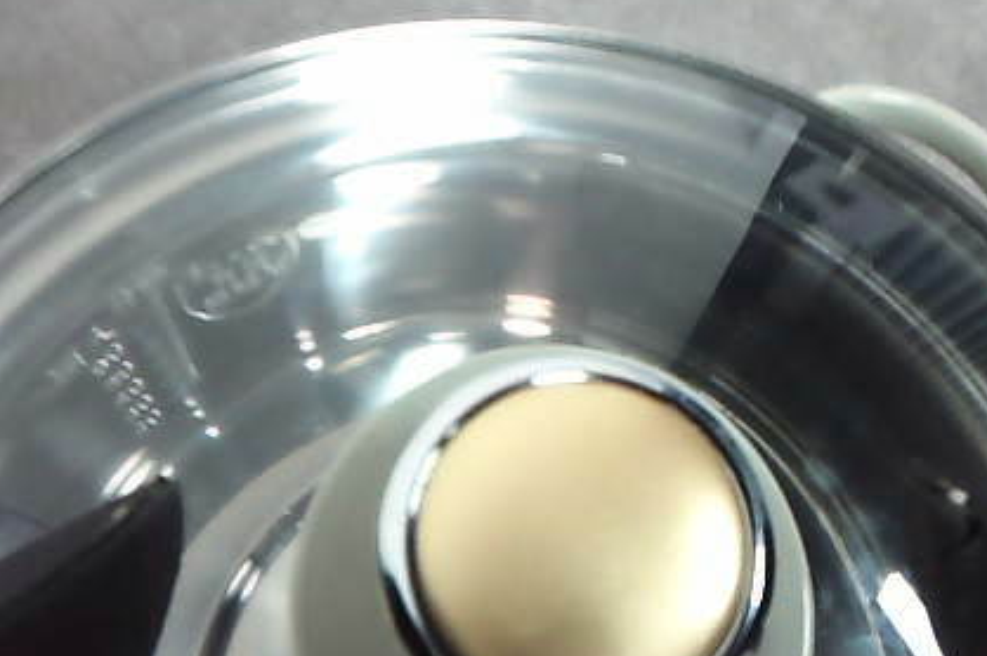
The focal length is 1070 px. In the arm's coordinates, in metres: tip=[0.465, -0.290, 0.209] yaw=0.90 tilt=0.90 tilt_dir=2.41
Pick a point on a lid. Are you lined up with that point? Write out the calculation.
Lid: pixel (213, 298)
Spot straight below the gripper: (543, 506)
Offset right in the image ≈ -0.061 m
Offset up in the image ≈ 0.062 m
Image right, in the arm's axes = (cos(yaw), sin(yaw)) = (cos(0.90), sin(0.90)) = (0.622, 0.783)
Image up, in the arm's axes = (-sin(yaw), cos(yaw)) = (-0.783, 0.622)
Move = offset right × image right + offset up × image up = -0.061 × (0.622, 0.783) + 0.062 × (-0.783, 0.622) = (-0.086, -0.009) m
New position = tip + move = (0.465, -0.290) + (-0.086, -0.009) = (0.379, -0.299) m
Distance to move = √((-0.086)² + (-0.009)²) = 0.086 m
Lined up (within 0.02 m)? 0.086 ≥ 0.02, so no
